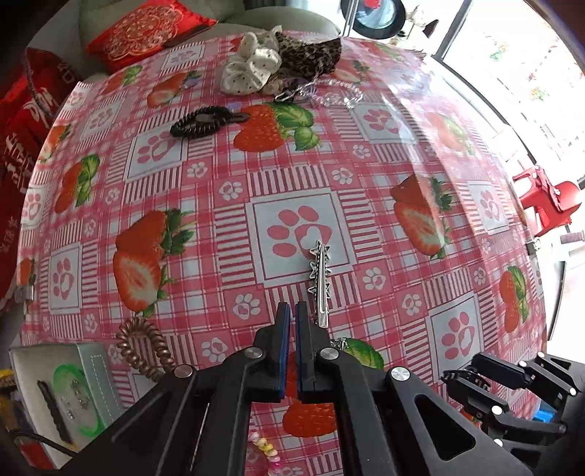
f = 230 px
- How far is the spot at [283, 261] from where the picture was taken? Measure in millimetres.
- 165 mm
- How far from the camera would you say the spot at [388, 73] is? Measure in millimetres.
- 264 mm
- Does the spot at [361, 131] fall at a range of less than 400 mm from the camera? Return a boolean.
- true
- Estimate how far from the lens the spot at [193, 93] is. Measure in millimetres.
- 213 mm
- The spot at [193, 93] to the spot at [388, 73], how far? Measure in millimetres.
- 304 mm
